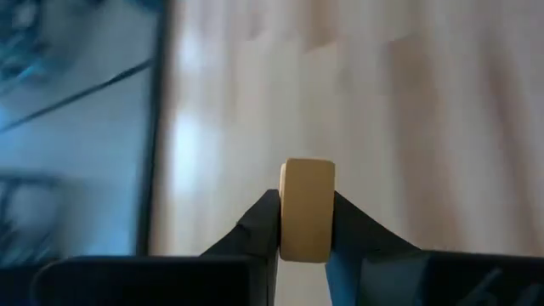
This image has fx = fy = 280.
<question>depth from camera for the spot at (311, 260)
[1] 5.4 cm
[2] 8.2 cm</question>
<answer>[2] 8.2 cm</answer>
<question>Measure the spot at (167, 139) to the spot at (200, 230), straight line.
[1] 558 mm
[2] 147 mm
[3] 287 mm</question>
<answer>[2] 147 mm</answer>
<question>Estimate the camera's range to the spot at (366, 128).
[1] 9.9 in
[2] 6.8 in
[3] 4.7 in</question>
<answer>[1] 9.9 in</answer>
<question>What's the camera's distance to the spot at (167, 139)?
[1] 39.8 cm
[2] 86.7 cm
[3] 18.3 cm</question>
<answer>[1] 39.8 cm</answer>
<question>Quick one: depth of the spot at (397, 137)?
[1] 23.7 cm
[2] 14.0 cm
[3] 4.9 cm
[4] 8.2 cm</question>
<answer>[1] 23.7 cm</answer>
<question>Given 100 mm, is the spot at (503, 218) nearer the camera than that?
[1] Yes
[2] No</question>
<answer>[2] No</answer>
